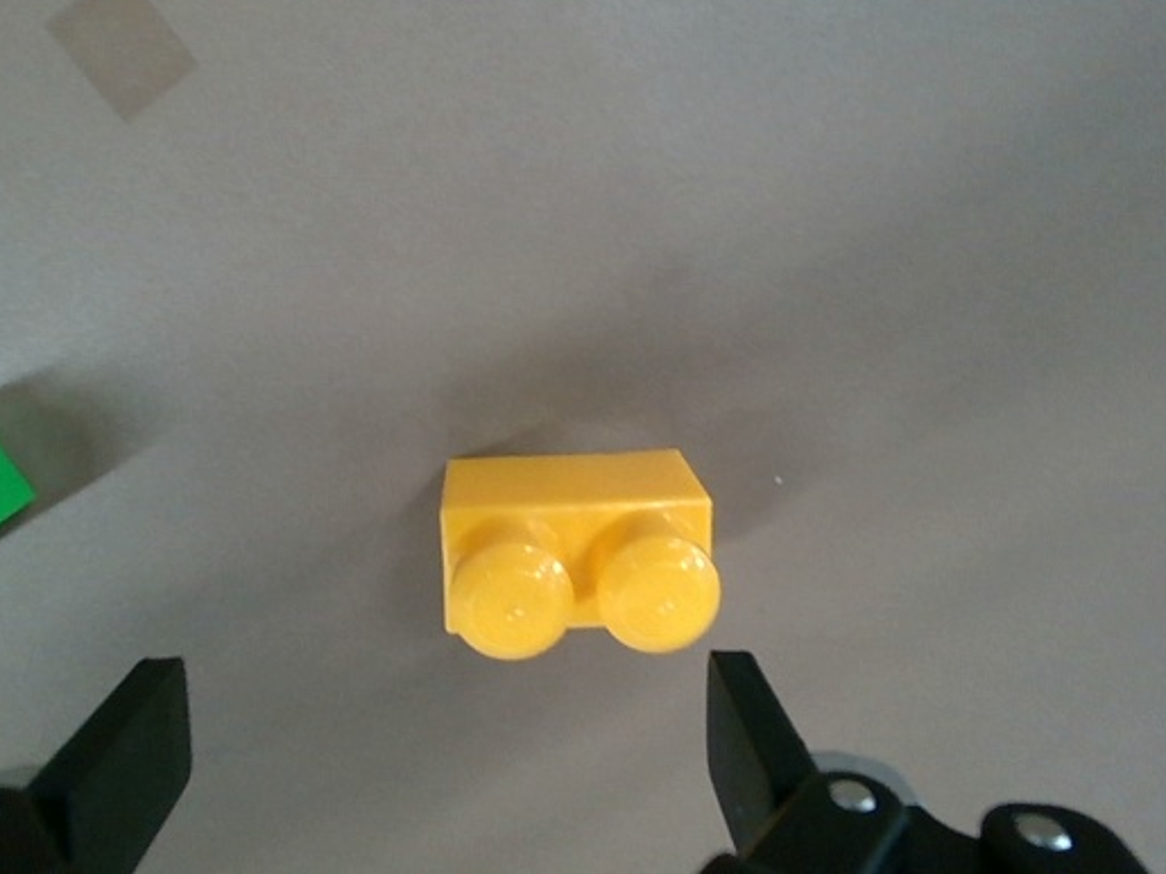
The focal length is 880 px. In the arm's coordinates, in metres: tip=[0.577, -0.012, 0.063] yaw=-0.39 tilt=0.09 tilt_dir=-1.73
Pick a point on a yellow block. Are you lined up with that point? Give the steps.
Yellow block: pixel (573, 555)
Where the gripper would land: (456, 619)
Error right in the image ~ 0.026 m
Error up in the image ~ 0.007 m
Image right, in the arm's axes = (cos(yaw), sin(yaw)) = (cos(-0.39), sin(-0.39)) = (0.925, -0.380)
Image up, in the arm's axes = (-sin(yaw), cos(yaw)) = (0.380, 0.925)
Move = error right * image right + error up * image up = 0.026 * (0.925, -0.380) + 0.007 * (0.380, 0.925) = (0.027, -0.003) m
Goal = tip + move = (0.577, -0.012) + (0.027, -0.003) = (0.604, -0.015) m
Distance to move = sqrt(0.027**2 + (-0.003)**2) = 0.027 m
Lined up (within 0.02 m)? 0.027 >= 0.02, so no
